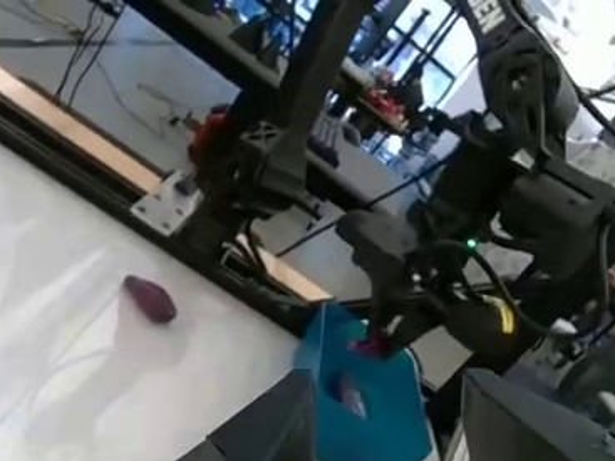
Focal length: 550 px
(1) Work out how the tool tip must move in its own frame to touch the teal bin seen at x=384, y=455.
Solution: right: 2.9 cm, down: 23.0 cm and forward: 30.9 cm
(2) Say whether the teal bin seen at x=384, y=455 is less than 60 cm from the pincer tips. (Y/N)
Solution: Y
